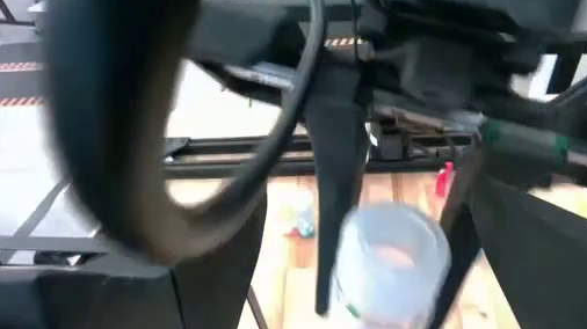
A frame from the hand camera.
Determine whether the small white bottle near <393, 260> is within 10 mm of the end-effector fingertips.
no

